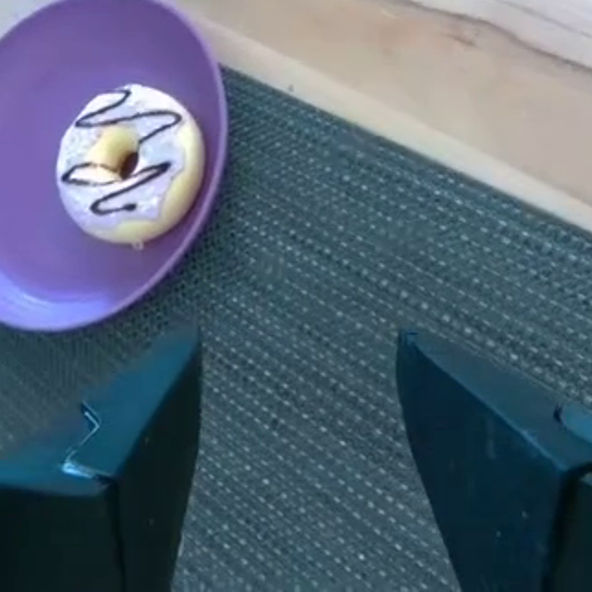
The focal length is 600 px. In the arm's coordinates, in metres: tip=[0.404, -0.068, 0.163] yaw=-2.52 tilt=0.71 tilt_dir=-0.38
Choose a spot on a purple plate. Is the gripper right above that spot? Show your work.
Purple plate: pixel (19, 245)
Spot straight below the gripper: (443, 384)
Offset right in the image ≈ -0.233 m
Offset up in the image ≈ 0.081 m
Image right, in the arm's axes = (cos(yaw), sin(yaw)) = (cos(-2.52), sin(-2.52)) = (-0.813, -0.582)
Image up, in the arm's axes = (-sin(yaw), cos(yaw)) = (0.582, -0.813)
Move = offset right × image right + offset up × image up = -0.233 × (-0.813, -0.582) + 0.081 × (0.582, -0.813) = (0.237, 0.070) m
New position = tip + move = (0.404, -0.068) + (0.237, 0.070) = (0.641, 0.002) m
Length of the move = √(0.237² + 0.070²) = 0.247 m
Lined up (within 0.02 m)? 0.247 ≥ 0.02, so no
